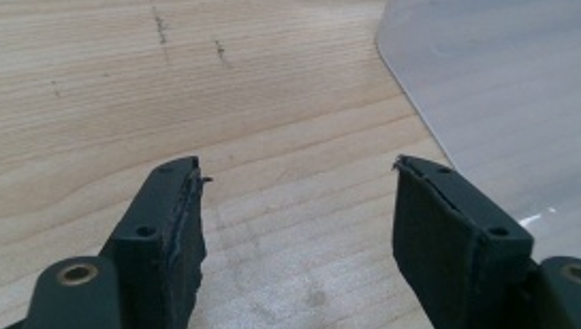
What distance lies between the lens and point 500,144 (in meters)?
0.178

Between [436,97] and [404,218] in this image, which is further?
[436,97]

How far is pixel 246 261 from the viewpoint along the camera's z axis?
0.140m

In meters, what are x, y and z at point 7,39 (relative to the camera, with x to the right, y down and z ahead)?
(-0.110, -0.049, 0.170)

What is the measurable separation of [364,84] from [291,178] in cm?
5.4

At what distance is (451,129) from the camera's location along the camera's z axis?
179 mm

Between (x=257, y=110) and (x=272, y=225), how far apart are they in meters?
0.046

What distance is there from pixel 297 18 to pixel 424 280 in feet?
0.459

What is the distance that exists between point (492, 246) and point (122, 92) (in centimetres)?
13.6

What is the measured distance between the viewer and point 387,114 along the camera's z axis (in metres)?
0.179

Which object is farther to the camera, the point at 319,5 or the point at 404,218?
the point at 319,5

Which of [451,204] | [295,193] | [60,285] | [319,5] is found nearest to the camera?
[60,285]

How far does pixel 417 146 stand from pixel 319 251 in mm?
57

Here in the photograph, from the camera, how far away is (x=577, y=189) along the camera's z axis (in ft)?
0.568

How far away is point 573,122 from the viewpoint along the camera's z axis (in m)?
0.181

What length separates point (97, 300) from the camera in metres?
0.060

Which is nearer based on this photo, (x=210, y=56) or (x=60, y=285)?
(x=60, y=285)

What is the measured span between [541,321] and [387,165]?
0.101 metres

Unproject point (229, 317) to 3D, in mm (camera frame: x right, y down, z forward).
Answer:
(-17, 43, 130)

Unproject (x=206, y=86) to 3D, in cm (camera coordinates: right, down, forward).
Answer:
(-3.2, -2.9, 17.3)

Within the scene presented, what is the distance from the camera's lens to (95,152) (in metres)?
0.151

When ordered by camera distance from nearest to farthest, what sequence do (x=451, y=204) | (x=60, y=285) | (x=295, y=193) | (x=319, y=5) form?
1. (x=60, y=285)
2. (x=451, y=204)
3. (x=295, y=193)
4. (x=319, y=5)

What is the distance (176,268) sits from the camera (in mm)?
77
